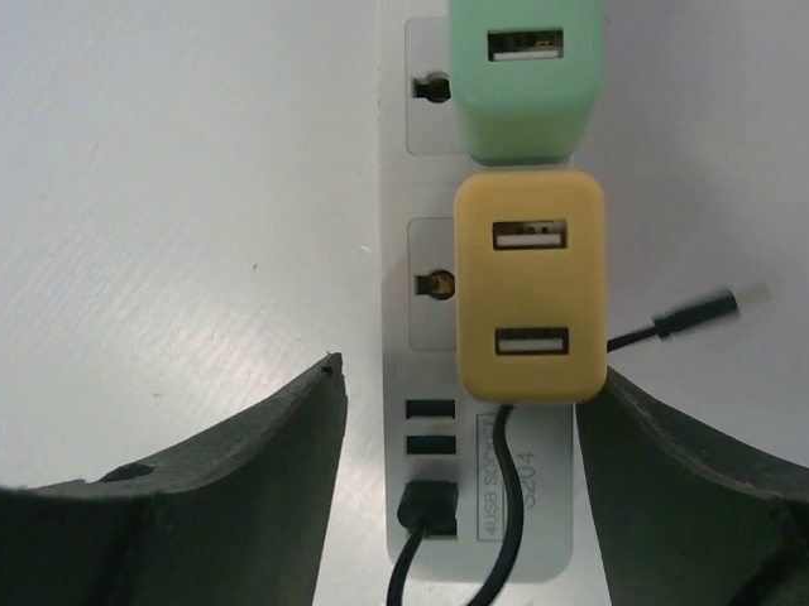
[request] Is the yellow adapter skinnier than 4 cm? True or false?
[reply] True
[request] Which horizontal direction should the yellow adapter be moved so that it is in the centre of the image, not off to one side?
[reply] left
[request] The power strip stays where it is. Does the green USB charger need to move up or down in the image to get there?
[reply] down
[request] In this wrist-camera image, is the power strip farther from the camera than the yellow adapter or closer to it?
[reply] farther
